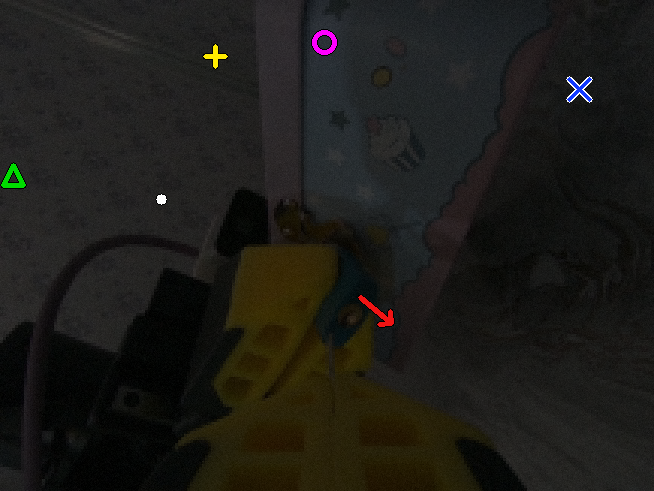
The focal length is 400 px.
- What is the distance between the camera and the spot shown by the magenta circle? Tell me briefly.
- 10 centimeters from the camera.
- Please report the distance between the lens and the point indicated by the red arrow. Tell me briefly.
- Looks like 16 centimeters.
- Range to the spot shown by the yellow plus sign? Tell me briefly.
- Maybe 78 centimeters.
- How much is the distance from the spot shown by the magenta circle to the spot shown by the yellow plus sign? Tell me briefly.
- It comes to 78 centimeters.
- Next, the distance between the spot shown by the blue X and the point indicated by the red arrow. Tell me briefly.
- Around 17 centimeters, point to point.
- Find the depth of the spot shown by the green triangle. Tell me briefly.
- About 68 centimeters.
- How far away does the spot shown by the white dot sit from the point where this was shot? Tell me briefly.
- The depth is 74 centimeters.
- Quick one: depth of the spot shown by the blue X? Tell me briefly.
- Maybe 21 centimeters.
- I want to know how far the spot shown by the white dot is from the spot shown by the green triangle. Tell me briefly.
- 24 centimeters
